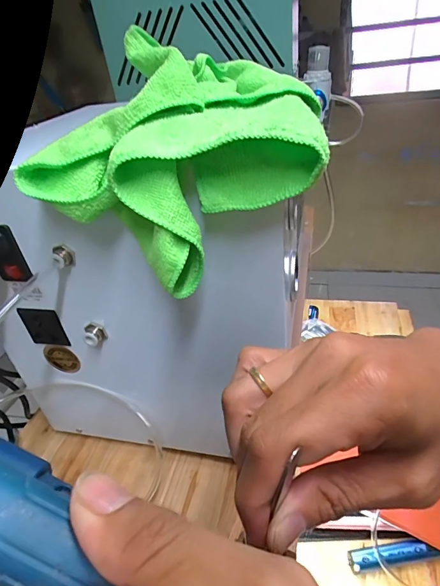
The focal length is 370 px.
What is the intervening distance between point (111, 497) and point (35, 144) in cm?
38.5

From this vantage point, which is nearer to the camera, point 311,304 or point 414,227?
point 311,304

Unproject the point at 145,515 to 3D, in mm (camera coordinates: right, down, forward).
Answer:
(-21, 61, 102)

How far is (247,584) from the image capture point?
83 mm

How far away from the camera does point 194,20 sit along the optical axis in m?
0.44

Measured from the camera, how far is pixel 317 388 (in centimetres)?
14.7

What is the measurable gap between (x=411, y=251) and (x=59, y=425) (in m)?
1.82

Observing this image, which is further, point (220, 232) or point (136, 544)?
point (220, 232)

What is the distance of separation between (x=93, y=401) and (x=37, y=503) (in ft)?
0.96

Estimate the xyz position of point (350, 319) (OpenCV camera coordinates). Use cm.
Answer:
(34.3, 7.0, 97.4)

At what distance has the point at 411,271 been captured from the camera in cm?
195.5

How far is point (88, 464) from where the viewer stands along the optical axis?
16.59 inches

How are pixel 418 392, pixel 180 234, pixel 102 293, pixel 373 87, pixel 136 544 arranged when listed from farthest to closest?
pixel 373 87 > pixel 102 293 > pixel 180 234 > pixel 418 392 > pixel 136 544

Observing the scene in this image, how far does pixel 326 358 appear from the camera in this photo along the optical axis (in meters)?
0.15

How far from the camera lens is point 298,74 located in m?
0.57

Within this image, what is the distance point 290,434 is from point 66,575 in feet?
0.26

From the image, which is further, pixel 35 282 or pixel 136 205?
pixel 35 282

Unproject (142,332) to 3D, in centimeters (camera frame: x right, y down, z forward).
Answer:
(-6.5, 3.3, 31.1)

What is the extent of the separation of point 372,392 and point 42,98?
6.222ft

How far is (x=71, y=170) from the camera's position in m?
0.22

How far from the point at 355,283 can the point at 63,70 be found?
1750mm

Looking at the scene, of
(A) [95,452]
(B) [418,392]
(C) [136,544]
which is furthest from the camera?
(A) [95,452]

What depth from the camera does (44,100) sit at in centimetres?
160.6
